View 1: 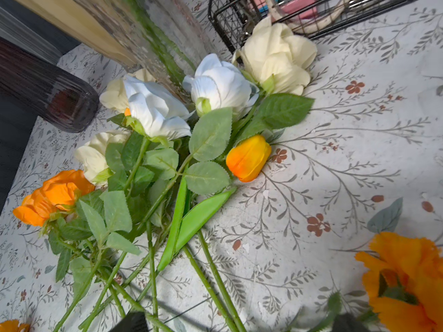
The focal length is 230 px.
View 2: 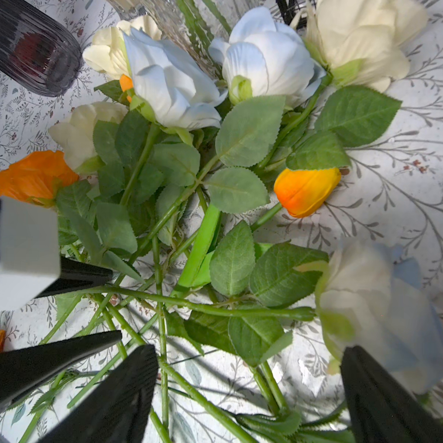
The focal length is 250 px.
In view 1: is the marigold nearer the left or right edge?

right

